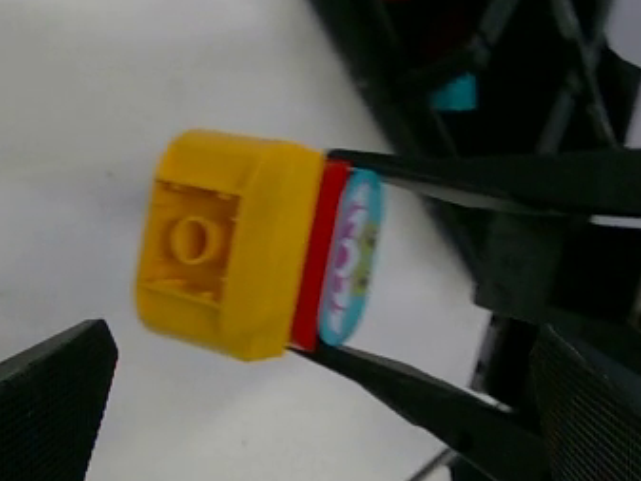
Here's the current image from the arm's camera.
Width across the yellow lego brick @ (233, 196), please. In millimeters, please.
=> 46 mm.
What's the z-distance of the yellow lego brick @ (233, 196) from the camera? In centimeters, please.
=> 19.7 cm.
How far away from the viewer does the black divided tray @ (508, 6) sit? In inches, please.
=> 20.3 in.
